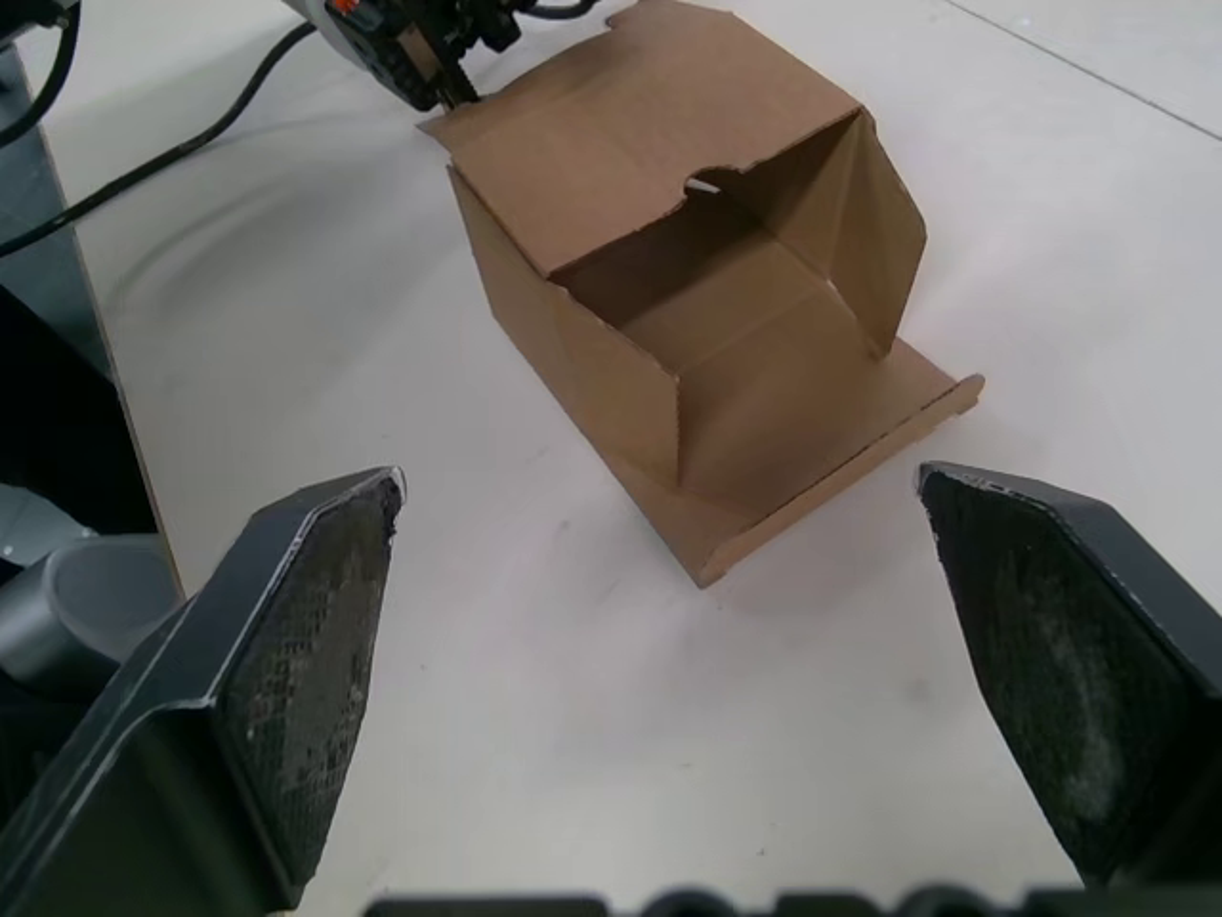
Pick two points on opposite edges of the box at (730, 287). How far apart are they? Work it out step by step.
Physical size ≈ 16.3 cm
Opposite edges: (570, 50), (859, 477)
Size in pixels = √((859 - 570)² + (477 - 50)²) = 516 px
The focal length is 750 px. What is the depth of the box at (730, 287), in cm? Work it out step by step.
Distance from the camera = focal length × physical size / size in pixels = 750 × 16.3 / 516 = 23.7 cm
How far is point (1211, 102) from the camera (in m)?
0.312
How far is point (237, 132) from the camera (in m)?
0.375
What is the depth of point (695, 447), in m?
0.241
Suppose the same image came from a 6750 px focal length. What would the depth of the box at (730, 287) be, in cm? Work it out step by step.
Distance from the camera = focal length × physical size / size in pixels = 6750 × 16.3 / 516 = 213.2 cm
